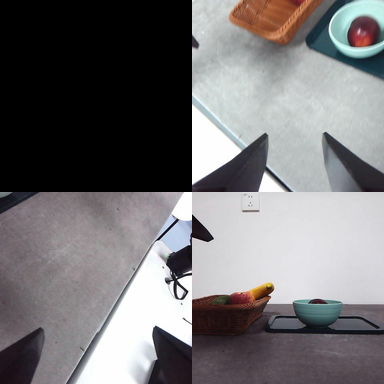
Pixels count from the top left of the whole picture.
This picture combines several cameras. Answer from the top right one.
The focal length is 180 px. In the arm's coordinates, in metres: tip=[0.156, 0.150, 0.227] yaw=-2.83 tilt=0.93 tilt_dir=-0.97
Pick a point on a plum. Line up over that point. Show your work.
Plum: pixel (363, 31)
Where the gripper would land: (338, 172)
Gap right in the picture ~ 0.076 m
Gap up in the picture ~ 0.226 m
Picture right, in the arm's axes = (cos(yaw), sin(yaw)) = (cos(-2.83), sin(-2.83)) = (-0.952, -0.307)
Picture up, in the arm's axes = (-sin(yaw), cos(yaw)) = (0.307, -0.952)
Move = gap right * picture right + gap up * picture up = 0.076 * (-0.952, -0.307) + 0.226 * (0.307, -0.952) = (-0.003, -0.238) m
Target = tip + move = (0.156, 0.150) + (-0.003, -0.238) = (0.153, -0.088) m
Distance to move = sqrt((-0.003)**2 + (-0.238)**2) = 0.238 m
Lined up before the move (within 0.02 m)? 0.238 >= 0.02, so no
